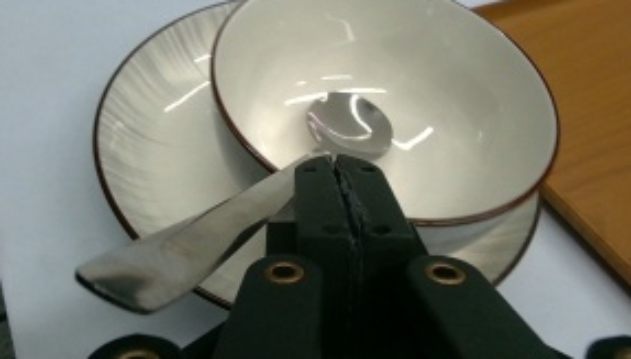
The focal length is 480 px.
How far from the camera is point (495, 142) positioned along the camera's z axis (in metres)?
0.173

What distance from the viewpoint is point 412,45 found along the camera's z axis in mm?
193

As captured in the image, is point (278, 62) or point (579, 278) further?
point (579, 278)

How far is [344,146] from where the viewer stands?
7.30 inches

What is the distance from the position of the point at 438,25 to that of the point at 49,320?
18.0 centimetres

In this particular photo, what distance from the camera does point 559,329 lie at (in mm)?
188

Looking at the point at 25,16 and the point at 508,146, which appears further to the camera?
the point at 25,16

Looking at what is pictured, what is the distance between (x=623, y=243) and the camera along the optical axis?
0.216 meters

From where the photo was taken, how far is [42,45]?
24.4cm

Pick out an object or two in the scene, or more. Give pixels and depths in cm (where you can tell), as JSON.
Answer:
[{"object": "spoon", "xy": [267, 210]}, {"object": "bowl", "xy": [443, 86], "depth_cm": 19.1}]

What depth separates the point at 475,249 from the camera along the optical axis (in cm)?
17.5

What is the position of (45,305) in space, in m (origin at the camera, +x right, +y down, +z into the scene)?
(-0.096, 0.044, 0.164)

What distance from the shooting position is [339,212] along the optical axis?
0.089m

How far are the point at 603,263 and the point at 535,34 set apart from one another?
16.7 cm

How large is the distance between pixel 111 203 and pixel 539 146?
0.461 ft

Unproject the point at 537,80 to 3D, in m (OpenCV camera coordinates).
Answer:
(0.076, -0.034, 0.166)

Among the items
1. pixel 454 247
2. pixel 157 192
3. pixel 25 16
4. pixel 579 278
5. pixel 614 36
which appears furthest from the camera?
pixel 614 36

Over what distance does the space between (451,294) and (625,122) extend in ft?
0.841
